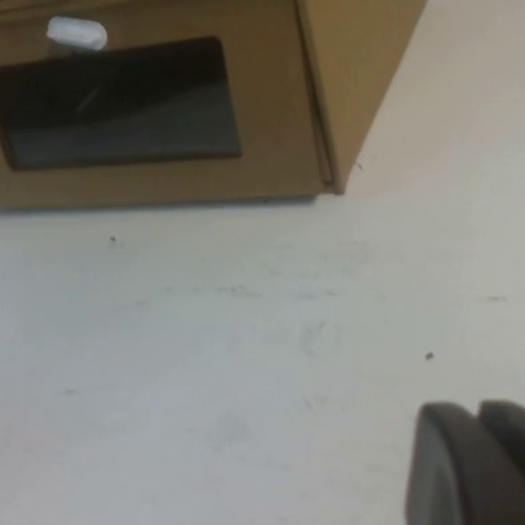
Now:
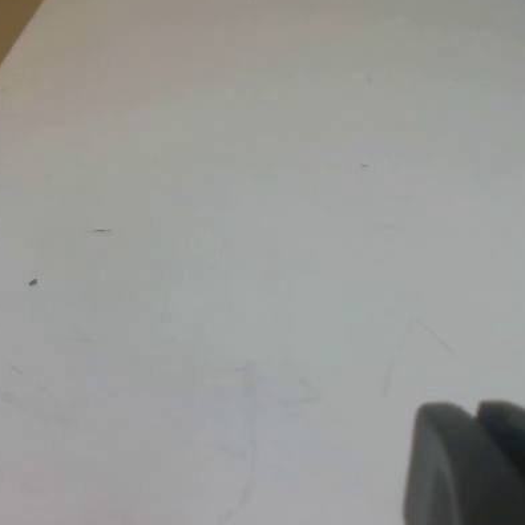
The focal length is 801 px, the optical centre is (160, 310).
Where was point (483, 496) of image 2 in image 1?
on the gripper
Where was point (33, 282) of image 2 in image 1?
[429, 356]
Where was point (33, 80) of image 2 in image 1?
[403, 140]
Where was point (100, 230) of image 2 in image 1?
[491, 298]
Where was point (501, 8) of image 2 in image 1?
out of view
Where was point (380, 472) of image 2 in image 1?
out of view
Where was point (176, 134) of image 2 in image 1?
out of view
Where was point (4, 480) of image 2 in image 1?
out of view
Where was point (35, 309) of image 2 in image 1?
[432, 385]
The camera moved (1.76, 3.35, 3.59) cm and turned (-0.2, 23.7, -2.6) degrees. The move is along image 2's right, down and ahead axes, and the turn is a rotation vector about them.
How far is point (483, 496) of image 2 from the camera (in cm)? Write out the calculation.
In image 1: it moves with the camera, so can't triangulate
Estimated depth ≈ 8.1 cm
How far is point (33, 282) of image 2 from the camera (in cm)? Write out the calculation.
In image 1: (429, 356)
Lens distortion: small
Without the rotation = (429, 356) rotated by (0.2, -23.7, 2.6) degrees = (86, 355)
Disparity in y = 355 - 282 = 73 px
Pixels from centre = 355 - 310 = 45 px
Depth = (focal length · move down - pixels from centre · move ahead) / disparity = (801 · 3.35 - 45 · 3.59) / 73 = (2683.35 - 161.55) / 73 = 2521.8 / 73 = 34.5 cm
